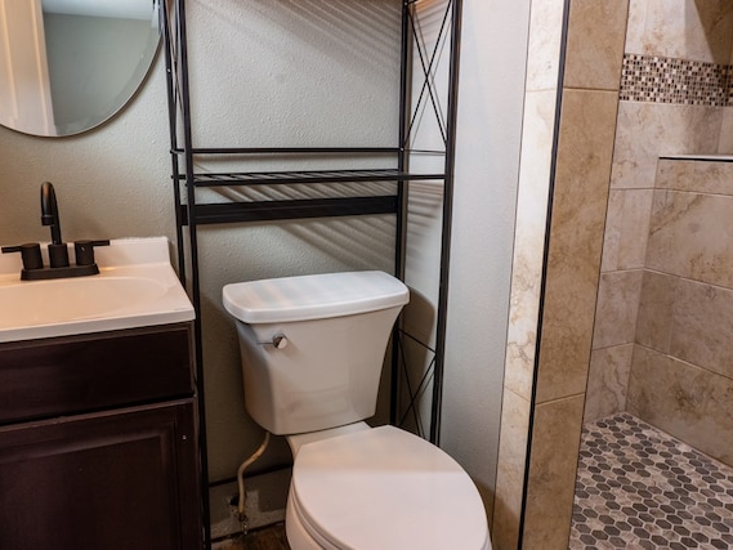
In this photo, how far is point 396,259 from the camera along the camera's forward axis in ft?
5.79

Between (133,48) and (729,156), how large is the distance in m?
1.99

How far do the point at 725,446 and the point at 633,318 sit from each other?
0.55 meters

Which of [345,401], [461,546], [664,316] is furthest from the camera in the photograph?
[664,316]

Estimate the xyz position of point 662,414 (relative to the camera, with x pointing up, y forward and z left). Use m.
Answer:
(-0.55, 2.29, -1.18)

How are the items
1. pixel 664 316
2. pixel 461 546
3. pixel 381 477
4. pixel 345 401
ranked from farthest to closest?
pixel 664 316, pixel 345 401, pixel 381 477, pixel 461 546

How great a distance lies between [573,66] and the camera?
3.60 feet

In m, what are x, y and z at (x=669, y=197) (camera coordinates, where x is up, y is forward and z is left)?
(0.29, 2.18, -1.14)

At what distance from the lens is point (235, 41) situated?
1426mm

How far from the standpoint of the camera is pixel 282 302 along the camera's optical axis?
1.36 m

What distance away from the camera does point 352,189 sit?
1668 millimetres

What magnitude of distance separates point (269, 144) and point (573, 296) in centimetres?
86

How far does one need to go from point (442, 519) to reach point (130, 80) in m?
1.21

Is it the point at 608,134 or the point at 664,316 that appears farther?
the point at 664,316

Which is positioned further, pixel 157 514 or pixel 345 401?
pixel 345 401

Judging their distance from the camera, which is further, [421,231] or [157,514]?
[421,231]

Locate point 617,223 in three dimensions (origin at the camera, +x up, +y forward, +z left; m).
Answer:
(0.20, 2.19, -0.96)

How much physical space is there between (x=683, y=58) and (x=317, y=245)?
5.07 feet

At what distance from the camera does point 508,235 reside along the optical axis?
4.20ft

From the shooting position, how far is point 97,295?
4.29 feet

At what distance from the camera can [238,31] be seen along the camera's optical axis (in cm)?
142

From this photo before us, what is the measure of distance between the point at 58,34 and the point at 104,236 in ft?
1.55

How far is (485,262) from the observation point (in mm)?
1376
